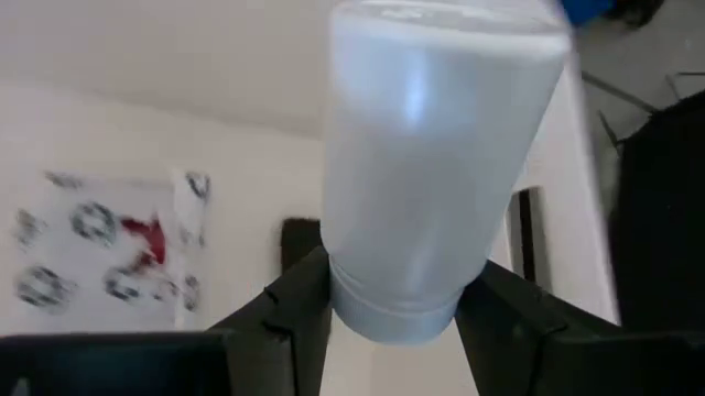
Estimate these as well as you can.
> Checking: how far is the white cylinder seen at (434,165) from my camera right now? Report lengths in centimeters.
The white cylinder seen at (434,165) is at a depth of 6.5 cm.
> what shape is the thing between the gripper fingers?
roughly a cylinder
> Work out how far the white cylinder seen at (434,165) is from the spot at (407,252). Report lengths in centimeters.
The estimated distance from the spot at (407,252) to the white cylinder seen at (434,165) is 2.0 cm.
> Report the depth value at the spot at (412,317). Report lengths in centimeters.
The range from the camera to the spot at (412,317) is 8.4 cm.
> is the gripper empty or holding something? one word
holding
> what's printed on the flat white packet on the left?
It has dark ring-shaped marks and a red patch on a white background.
